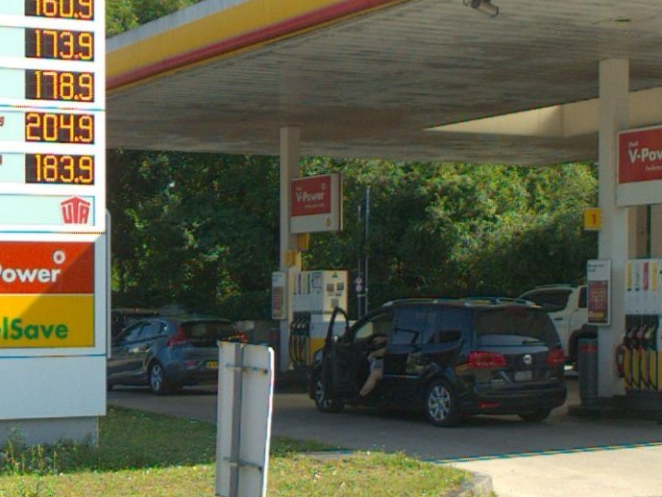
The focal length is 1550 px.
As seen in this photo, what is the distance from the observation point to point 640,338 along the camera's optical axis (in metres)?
21.7

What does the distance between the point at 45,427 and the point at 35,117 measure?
302cm

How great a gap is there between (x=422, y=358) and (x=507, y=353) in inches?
50.9

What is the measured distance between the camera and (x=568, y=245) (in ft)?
138

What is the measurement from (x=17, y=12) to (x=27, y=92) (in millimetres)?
778

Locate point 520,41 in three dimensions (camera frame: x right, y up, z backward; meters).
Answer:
(2.43, 2.55, -20.84)

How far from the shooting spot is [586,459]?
17032mm

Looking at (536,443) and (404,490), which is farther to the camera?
(536,443)

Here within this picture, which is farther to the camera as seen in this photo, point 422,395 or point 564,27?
point 422,395

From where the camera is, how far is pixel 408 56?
2184 centimetres

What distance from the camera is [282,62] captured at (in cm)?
2210

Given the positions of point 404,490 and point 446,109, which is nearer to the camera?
point 404,490

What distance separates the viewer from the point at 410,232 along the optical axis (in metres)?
44.3

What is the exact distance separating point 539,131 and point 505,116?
0.92 m

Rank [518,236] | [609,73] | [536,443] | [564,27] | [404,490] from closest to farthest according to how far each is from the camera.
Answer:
1. [404,490]
2. [536,443]
3. [564,27]
4. [609,73]
5. [518,236]

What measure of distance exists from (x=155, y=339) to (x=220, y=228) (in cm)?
1940

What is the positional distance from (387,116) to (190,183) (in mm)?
20938

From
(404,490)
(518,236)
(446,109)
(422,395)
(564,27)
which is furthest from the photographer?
(518,236)

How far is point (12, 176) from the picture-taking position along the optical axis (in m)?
15.5

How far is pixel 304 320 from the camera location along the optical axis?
1151 inches

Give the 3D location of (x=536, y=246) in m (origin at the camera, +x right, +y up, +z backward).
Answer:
(5.39, 0.04, -42.23)

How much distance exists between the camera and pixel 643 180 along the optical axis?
22053mm

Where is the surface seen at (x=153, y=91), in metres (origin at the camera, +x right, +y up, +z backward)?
(-2.82, 2.38, -24.72)
